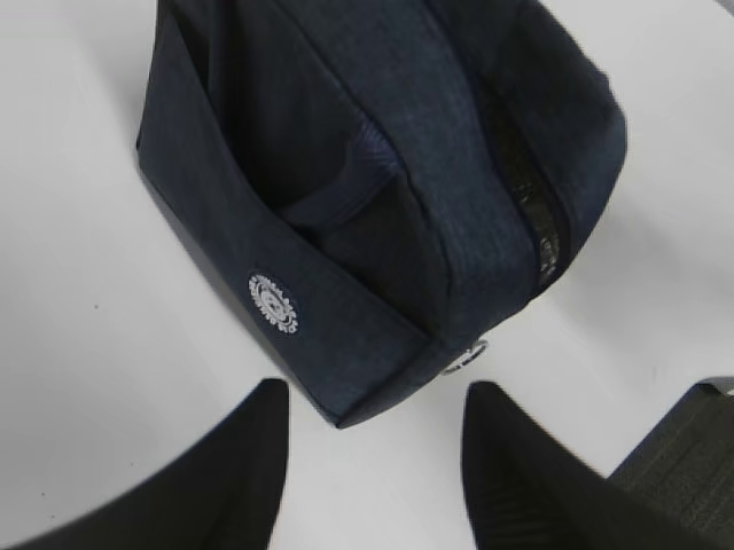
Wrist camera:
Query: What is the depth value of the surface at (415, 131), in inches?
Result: 7.1in
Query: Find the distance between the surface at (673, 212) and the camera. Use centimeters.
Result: 46.4cm
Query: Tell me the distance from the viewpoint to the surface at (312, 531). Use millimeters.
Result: 288mm
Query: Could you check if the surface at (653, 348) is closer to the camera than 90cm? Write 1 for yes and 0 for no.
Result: 1
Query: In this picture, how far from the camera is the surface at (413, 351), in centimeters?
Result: 22.5cm
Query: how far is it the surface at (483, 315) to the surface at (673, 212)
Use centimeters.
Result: 33.7cm
